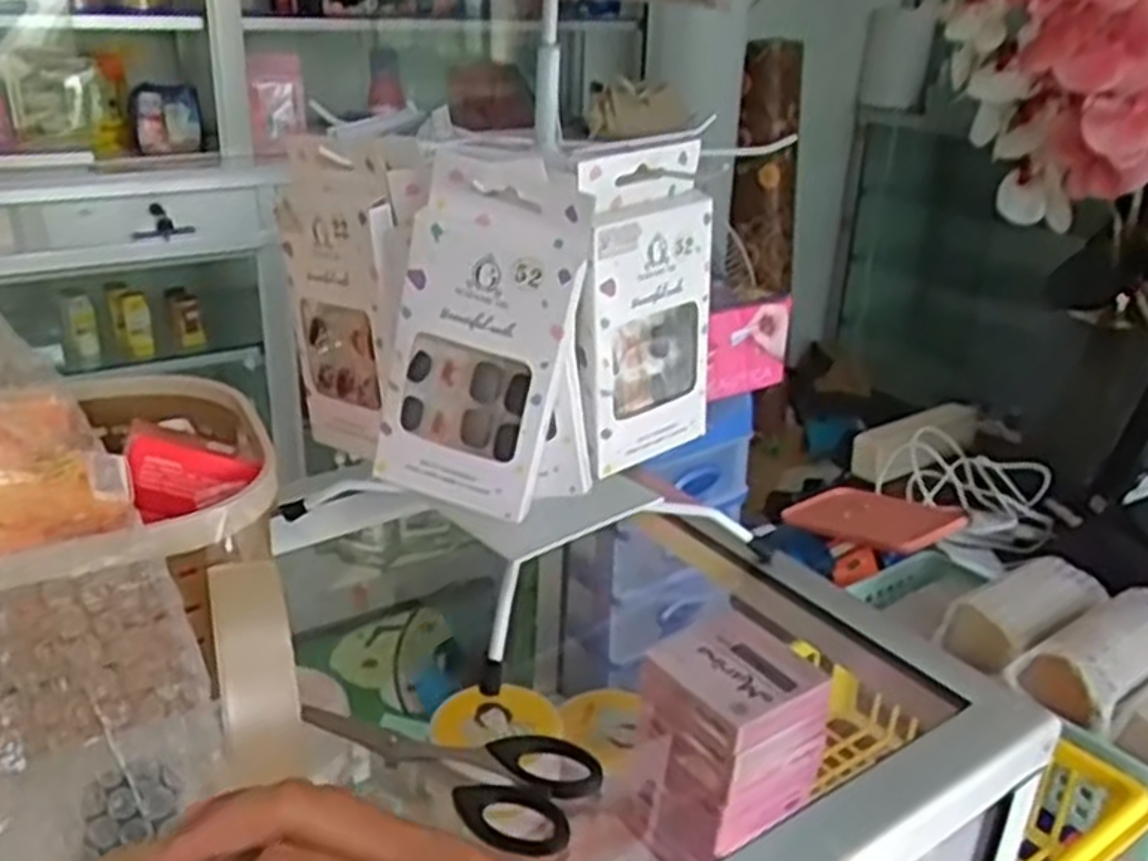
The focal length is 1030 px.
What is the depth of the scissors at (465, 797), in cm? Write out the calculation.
Edges: (309, 723), (600, 762)
True size across the view ~ 12.2 cm
Apparent size = sqrt((600 - 309)**2 + (762 - 723)**2) = 294 px
Distance = focal length * true size / apparent size = 1030 * 12.2 / 294 = 42.7 cm
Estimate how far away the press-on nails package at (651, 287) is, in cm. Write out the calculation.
Edges: (640, 144), (645, 461)
True size across the view ~ 14.0 cm
Apparent size = sqrt((645 - 640)**2 + (461 - 144)**2) = 317 px
Distance = focal length * true size / apparent size = 1030 * 14.0 / 317 = 45.5 cm
